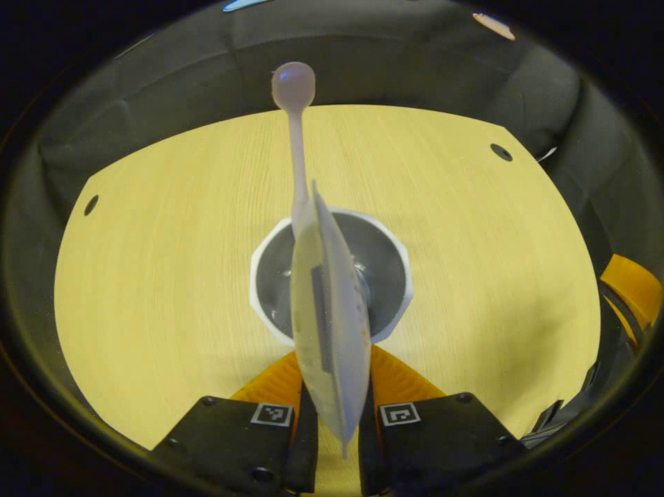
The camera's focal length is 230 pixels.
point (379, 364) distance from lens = 0.113m
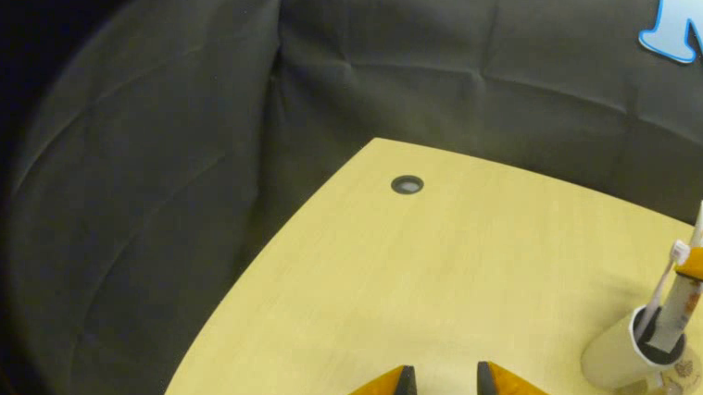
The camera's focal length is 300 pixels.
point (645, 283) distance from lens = 0.249m
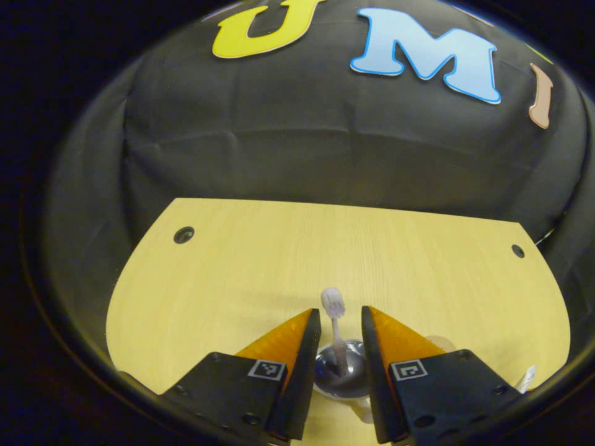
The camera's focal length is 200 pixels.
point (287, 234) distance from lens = 0.392m
